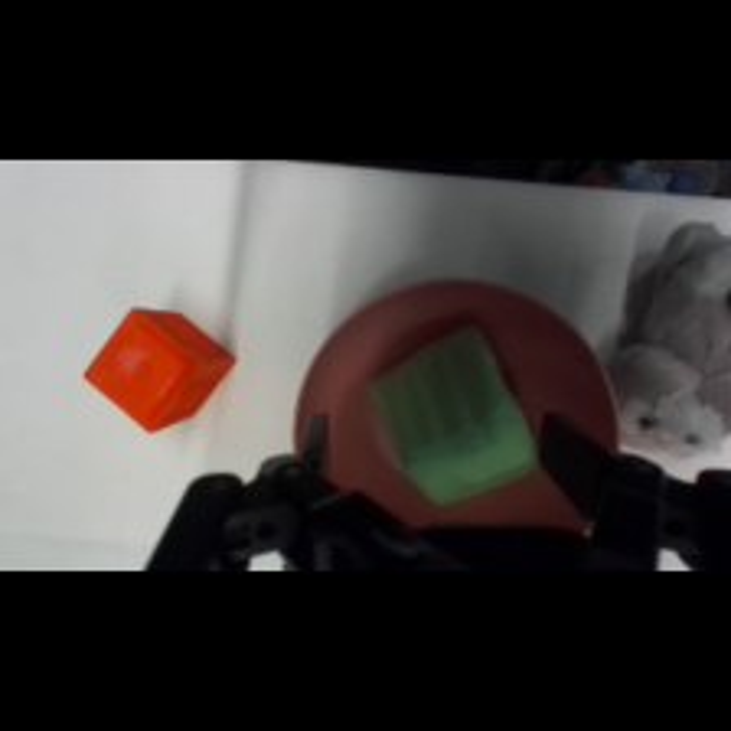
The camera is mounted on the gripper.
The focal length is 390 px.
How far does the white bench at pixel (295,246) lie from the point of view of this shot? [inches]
~10.9 inches.
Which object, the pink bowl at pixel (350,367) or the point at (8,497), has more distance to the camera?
The point at (8,497).
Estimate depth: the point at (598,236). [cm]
~25.9 centimetres.
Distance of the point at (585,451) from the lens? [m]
~0.123 metres.
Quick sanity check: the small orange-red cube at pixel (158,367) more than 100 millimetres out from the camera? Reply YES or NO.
YES.
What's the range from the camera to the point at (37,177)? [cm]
~28.8 centimetres.
